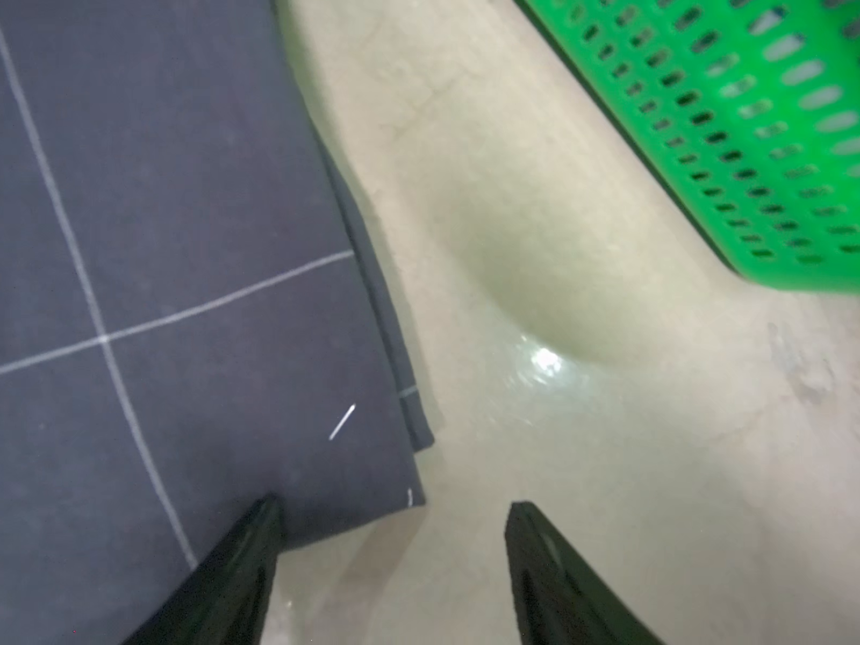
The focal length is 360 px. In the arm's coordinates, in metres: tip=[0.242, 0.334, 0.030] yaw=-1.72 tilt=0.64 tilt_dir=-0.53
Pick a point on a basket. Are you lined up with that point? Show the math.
Basket: at (759, 97)
Where the gripper would land if lowered straight down: (385, 510)
Offset right in the picture ≈ 0.088 m
Offset up in the picture ≈ 0.105 m
Picture right, in the arm's axes = (cos(yaw), sin(yaw)) = (cos(-1.72), sin(-1.72)) = (-0.149, -0.989)
Picture up, in the arm's axes = (-sin(yaw), cos(yaw)) = (0.989, -0.149)
Move = offset right · picture right + offset up · picture up = 0.088 · (-0.149, -0.989) + 0.105 · (0.989, -0.149) = (0.091, -0.103) m
Target = tip + move = (0.242, 0.334) + (0.091, -0.103) = (0.333, 0.231) m
Distance to move = √(0.091² + (-0.103)²) = 0.137 m
Lined up (within 0.02 m)? 0.137 ≥ 0.02, so no
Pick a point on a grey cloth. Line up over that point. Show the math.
Grey cloth: at (82, 453)
Where the gripper would land if lowered straight down: (385, 510)
Offset right in the picture ≈ -0.075 m
Offset up in the picture ≈ 0.018 m
Picture right, in the arm's axes = (cos(yaw), sin(yaw)) = (cos(-1.72), sin(-1.72)) = (-0.149, -0.989)
Picture up, in the arm's axes = (-sin(yaw), cos(yaw)) = (0.989, -0.149)
Move = offset right · picture right + offset up · picture up = -0.075 · (-0.149, -0.989) + 0.018 · (0.989, -0.149) = (0.029, 0.071) m
Target = tip + move = (0.242, 0.334) + (0.029, 0.071) = (0.271, 0.405) m
Distance to move = √(0.029² + 0.071²) = 0.077 m
Lined up to begin with (within 0.02 m)? 0.077 ≥ 0.02, so no
